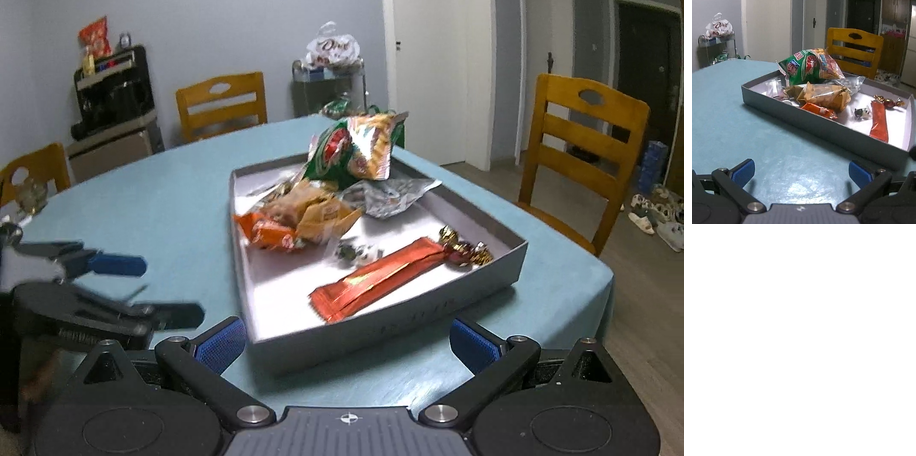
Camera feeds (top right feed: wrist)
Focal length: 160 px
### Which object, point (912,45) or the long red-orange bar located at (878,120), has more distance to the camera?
Point (912,45).

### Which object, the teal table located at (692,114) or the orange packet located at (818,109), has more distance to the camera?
The teal table.

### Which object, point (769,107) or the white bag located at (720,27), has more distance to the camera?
The white bag located at (720,27).

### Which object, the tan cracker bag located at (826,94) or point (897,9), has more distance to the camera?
Point (897,9).

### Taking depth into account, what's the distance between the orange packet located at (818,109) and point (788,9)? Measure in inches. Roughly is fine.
Approx. 93 inches.

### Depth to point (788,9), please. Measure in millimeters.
Approx. 2010 millimeters.

